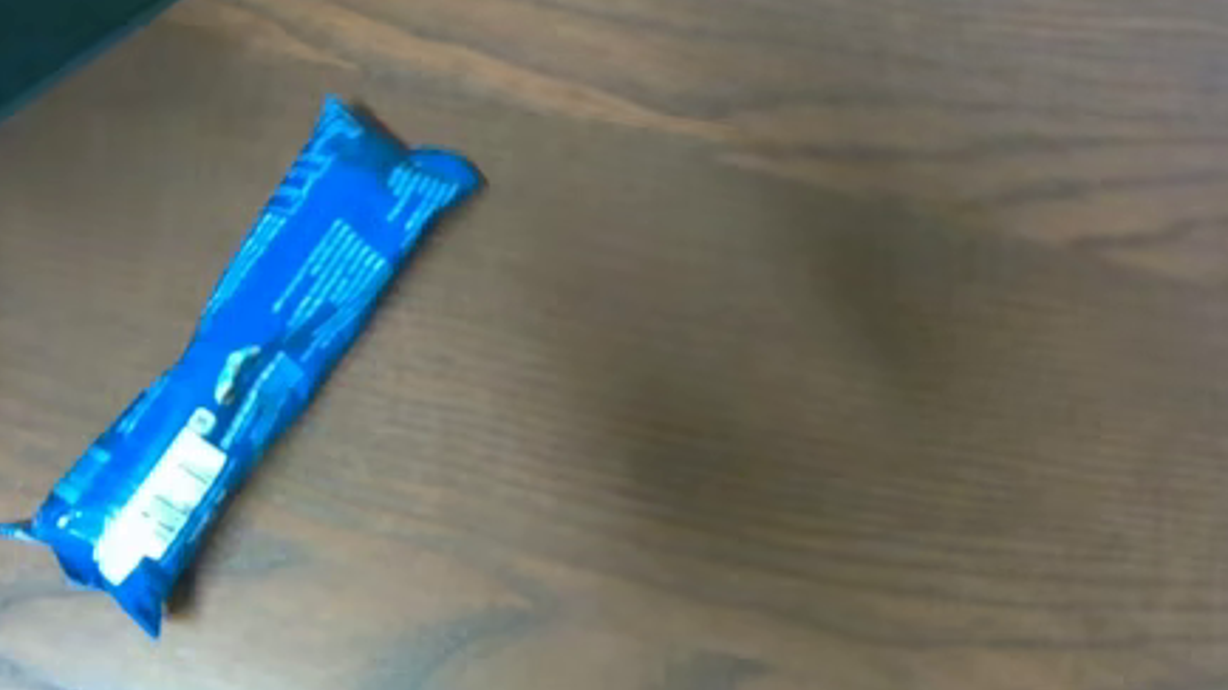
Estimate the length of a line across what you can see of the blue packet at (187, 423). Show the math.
Real span ~ 16.8 cm
Edges: (74, 582), (392, 138)
Span in the image = sqrt((392 - 74)**2 + (582 - 138)**2) = 546 px
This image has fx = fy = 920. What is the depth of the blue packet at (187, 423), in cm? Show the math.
Depth = focal length * real span / span in the image = 920 * 16.8 / 546 = 28.3 cm
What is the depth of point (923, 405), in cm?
33.4
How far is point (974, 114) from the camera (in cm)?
36.4
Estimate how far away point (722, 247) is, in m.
0.34
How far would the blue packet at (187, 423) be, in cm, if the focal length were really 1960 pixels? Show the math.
Depth = focal length * real span / span in the image = 1960 * 16.8 / 546 = 60.3 cm
